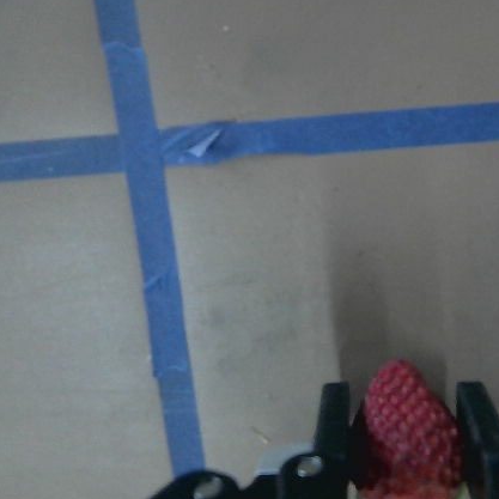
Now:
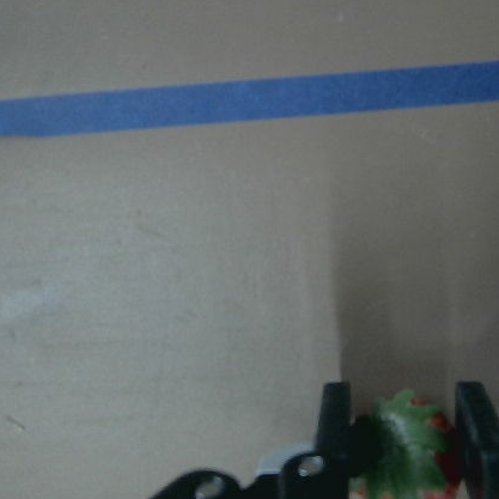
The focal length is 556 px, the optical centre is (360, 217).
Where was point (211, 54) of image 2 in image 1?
[483, 76]
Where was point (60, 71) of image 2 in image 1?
[338, 92]
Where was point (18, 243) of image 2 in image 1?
[282, 256]
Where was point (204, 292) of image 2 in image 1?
[455, 304]
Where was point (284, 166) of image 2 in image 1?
out of view
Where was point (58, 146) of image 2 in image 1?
[329, 163]
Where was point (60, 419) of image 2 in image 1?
[304, 429]
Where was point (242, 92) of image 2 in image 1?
out of view
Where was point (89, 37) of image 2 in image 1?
[369, 60]
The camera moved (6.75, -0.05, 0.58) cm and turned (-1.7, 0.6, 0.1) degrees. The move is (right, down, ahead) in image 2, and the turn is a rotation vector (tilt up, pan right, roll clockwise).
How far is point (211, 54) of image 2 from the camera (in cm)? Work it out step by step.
Same point in image 1: (483, 76)
Lens distortion: small
With the camera's turn undone = (483, 76) rotated by (1.7, -0.6, -0.1) degrees = (478, 58)
Shift in x = 478 - 211 = 267 px
Pixels from centre = 478 - 360 = 118 px
Depth = (focal length * move right - pixels from centre * move ahead) / shift = (556 * 6.75 - 118 * 0.58) / 267 = (3753 - 68.44) / 267 = 3684.56 / 267 = 13.8 cm
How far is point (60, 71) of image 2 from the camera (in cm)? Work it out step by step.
Same point in image 1: (338, 92)
Lens distortion: small
With the camera's turn undone = (338, 92) rotated by (1.7, -0.6, -0.1) degrees = (332, 75)
Shift in x = 332 - 60 = 272 px
Pixels from centre = 332 - 360 = -28 px
Depth = (focal length * move right - pixels from centre * move ahead) / shift = (556 * 6.75 - (-28) * 0.58) / 272 = (3753 - (-16.24)) / 272 = 3769.24 / 272 = 13.9 cm
